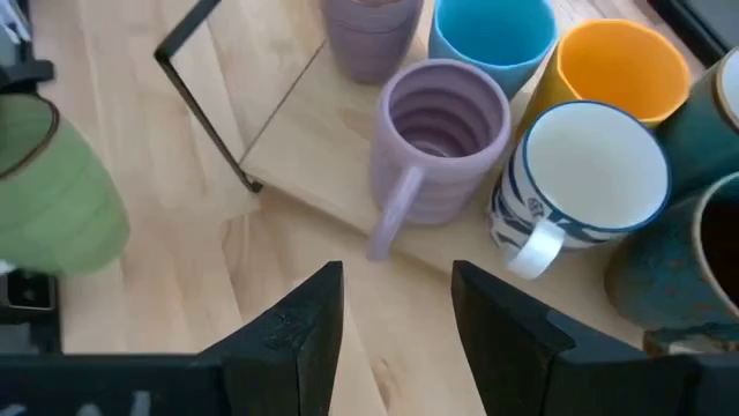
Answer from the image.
Suppose the orange mug located at (x=617, y=65) and a cup placed at the exact middle of the image trade positions. Which way does the cup travel, left or right?
[A] left
[B] right
B
Which piece, left or right, would the orange mug located at (x=617, y=65) land in if the picture were sliced top to bottom at a point between the orange mug located at (x=617, y=65) and the green mug located at (x=62, y=213)?
[A] left
[B] right
B
With pixel x increasing to the right, is the image centre's x minus the green mug located at (x=62, y=213)'s x-coordinate negative or positive?
[A] negative
[B] positive
B
